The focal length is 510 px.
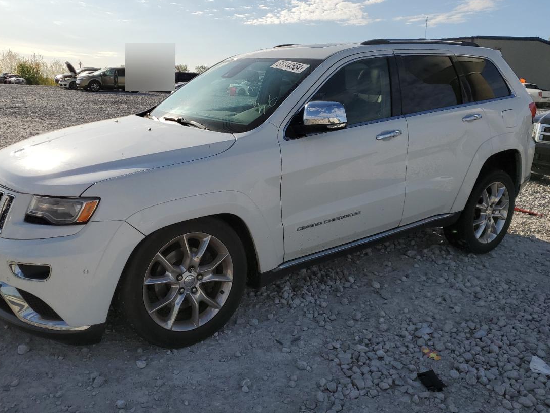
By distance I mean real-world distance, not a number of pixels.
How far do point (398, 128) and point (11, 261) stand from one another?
2851 mm

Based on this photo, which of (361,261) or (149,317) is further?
(361,261)

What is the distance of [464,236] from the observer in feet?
15.9

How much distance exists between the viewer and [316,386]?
9.85ft

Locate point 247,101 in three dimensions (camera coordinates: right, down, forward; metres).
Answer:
(-0.20, -0.77, 3.76)

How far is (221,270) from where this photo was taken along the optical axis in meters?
3.35

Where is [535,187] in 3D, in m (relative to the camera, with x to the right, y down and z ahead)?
(4.15, -0.30, 8.27)

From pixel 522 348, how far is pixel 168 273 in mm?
2378

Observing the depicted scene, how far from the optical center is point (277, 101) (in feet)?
11.7

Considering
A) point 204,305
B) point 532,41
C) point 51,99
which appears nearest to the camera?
point 204,305

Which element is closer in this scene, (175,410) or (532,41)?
(175,410)

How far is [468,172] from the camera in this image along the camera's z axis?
15.0ft

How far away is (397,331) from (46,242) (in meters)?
2.38

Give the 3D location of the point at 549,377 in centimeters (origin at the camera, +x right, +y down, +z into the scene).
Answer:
(167, 104, 317)

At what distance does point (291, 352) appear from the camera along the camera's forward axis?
3324mm

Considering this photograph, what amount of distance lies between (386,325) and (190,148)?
1866 mm

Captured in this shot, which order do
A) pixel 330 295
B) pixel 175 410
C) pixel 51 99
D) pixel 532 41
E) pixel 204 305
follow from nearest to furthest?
pixel 175 410 < pixel 204 305 < pixel 330 295 < pixel 51 99 < pixel 532 41

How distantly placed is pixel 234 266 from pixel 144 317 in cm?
64

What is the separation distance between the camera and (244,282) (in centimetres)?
340

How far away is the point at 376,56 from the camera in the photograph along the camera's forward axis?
407 centimetres

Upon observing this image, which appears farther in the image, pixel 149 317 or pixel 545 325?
pixel 545 325

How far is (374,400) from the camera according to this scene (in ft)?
9.56

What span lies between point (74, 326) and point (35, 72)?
4919 centimetres
